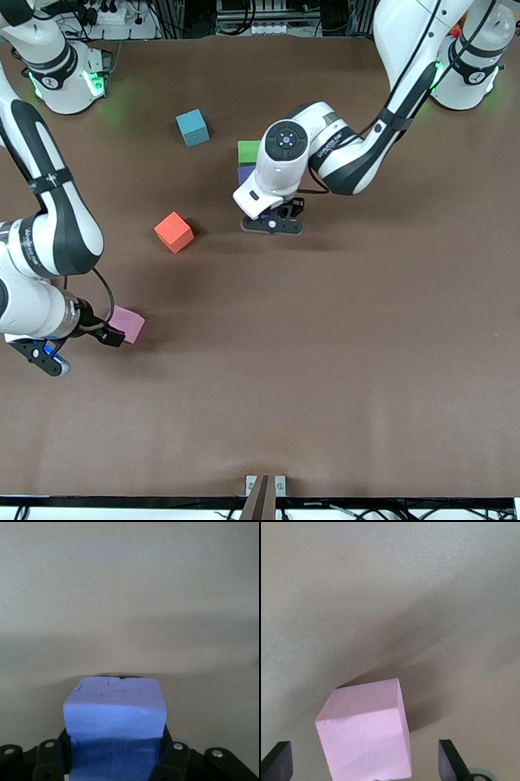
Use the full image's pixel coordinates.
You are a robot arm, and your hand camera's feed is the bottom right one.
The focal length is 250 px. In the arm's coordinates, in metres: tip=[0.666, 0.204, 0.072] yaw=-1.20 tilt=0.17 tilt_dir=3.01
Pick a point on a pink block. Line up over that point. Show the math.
Pink block: pixel (365, 732)
Where the gripper would land: (367, 734)
Gap right in the image ~ -0.002 m
Gap up in the image ~ 0.002 m
Image right, in the arm's axes = (cos(yaw), sin(yaw)) = (cos(-1.20), sin(-1.20)) = (0.362, -0.932)
Image up, in the arm's axes = (-sin(yaw), cos(yaw)) = (0.932, 0.362)
Move = gap right * image right + gap up * image up = -0.002 * (0.362, -0.932) + 0.002 * (0.932, 0.362) = (0.001, 0.003) m
Target = tip + move = (0.666, 0.204) + (0.001, 0.003) = (0.667, 0.207) m
Length of the move = sqrt(0.001**2 + 0.003**2) = 0.003 m
Lined up already (within 0.02 m)? 0.003 < 0.02, so yes
